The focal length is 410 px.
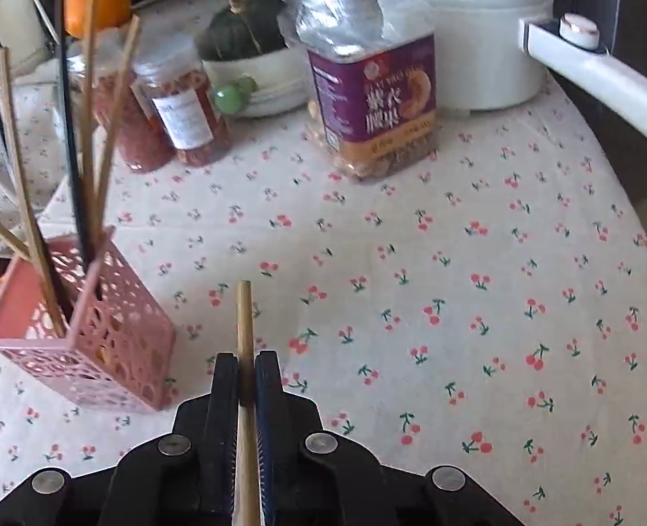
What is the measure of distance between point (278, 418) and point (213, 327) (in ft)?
0.633

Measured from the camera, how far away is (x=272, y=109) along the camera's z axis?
0.388 metres

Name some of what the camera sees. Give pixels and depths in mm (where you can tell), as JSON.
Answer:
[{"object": "pink basket", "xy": [87, 325], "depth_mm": 172}, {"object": "single wooden chopstick", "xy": [249, 465]}, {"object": "nut jar", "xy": [366, 78], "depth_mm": 254}]

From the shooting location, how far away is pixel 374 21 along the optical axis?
23.2 cm

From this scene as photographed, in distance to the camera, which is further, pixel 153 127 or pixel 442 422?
pixel 153 127

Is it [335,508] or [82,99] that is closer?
[335,508]

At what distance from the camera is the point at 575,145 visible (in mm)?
325

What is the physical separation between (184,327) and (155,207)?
13.7 centimetres

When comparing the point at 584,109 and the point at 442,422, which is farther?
the point at 584,109

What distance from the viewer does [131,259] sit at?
0.314 meters

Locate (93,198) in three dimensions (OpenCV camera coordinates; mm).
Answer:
(-111, -32, 175)

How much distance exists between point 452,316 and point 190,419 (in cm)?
19.6

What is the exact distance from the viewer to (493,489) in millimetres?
182

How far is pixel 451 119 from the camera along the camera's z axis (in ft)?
1.199

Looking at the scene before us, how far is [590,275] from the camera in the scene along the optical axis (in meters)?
0.250

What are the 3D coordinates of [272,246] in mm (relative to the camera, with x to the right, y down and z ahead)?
(-38, -13, 305)

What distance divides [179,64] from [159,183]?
12.4 centimetres

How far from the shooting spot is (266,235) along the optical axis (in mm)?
312
